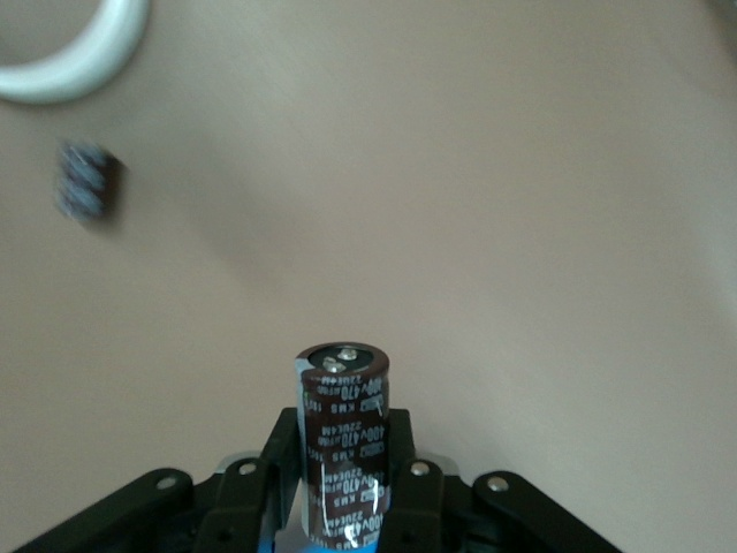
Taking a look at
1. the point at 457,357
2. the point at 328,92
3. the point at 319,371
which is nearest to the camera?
the point at 319,371

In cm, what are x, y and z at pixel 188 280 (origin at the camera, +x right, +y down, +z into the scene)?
(-13.4, -0.1, 32.5)

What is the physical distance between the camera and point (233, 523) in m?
0.090

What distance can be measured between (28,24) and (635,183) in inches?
17.50

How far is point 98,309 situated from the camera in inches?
12.78

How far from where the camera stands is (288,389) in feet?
1.107

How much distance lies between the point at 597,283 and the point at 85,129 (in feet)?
1.276

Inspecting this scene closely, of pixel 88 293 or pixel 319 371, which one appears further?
pixel 88 293

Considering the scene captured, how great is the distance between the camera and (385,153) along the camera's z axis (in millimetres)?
321

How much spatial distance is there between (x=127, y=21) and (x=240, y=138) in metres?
0.100

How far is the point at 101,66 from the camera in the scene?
11.61 inches

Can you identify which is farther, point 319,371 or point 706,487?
point 706,487

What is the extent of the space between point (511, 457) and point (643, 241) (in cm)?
19.5

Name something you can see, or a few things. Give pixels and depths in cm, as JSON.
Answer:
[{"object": "electrolytic capacitor", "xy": [343, 426], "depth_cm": 12.9}]

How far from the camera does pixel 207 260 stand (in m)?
0.324

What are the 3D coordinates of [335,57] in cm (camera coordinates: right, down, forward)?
(-2.6, -15.8, 31.3)

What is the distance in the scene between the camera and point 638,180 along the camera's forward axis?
13.02 inches

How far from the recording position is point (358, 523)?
13.6 centimetres
